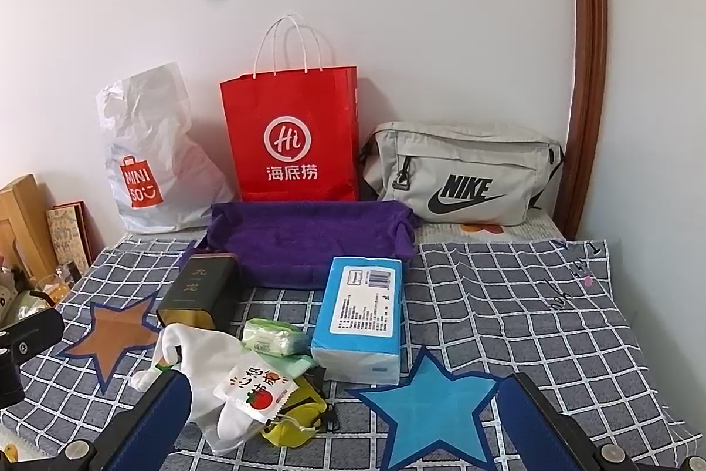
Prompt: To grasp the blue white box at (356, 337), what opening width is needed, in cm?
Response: 9

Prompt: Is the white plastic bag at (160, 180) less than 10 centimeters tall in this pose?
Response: nope

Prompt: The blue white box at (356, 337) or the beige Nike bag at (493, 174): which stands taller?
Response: beige Nike bag

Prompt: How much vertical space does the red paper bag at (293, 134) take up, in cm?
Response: 26

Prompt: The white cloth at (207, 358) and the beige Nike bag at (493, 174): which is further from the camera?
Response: beige Nike bag

